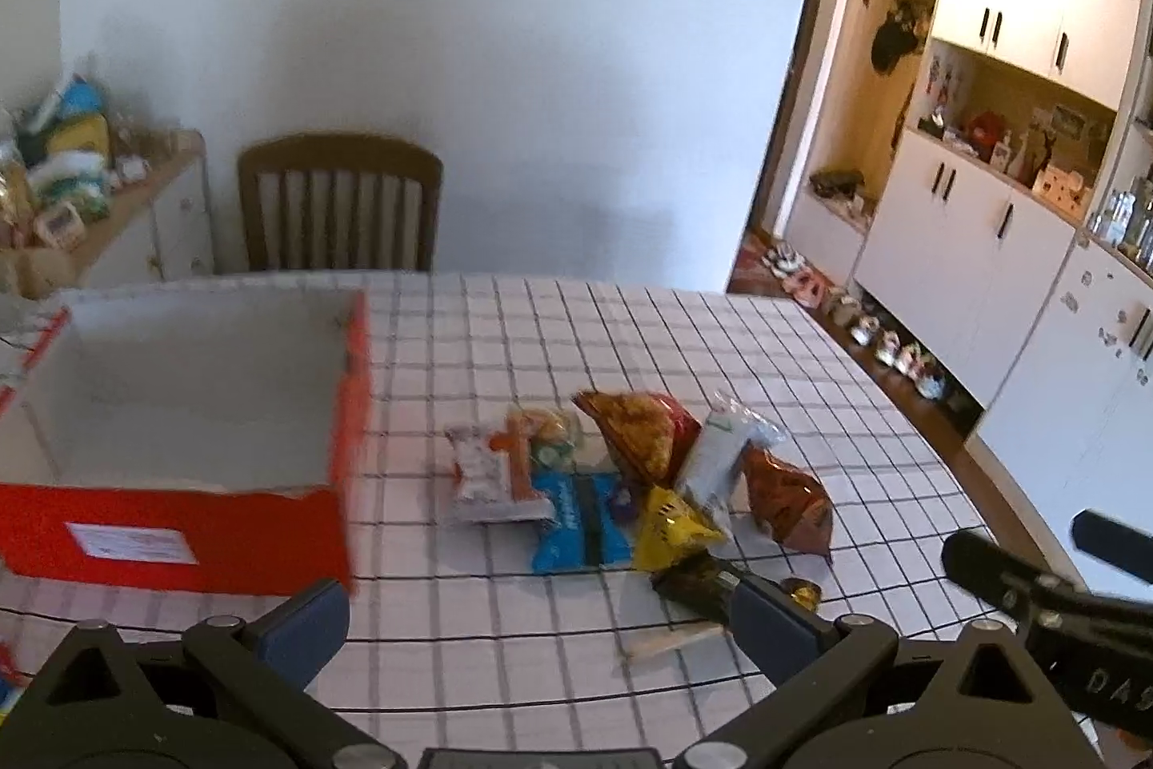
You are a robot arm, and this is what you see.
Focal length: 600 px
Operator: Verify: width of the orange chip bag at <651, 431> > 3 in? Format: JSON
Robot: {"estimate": false}
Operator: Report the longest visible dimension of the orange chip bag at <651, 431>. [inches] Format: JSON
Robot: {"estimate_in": 3.7}
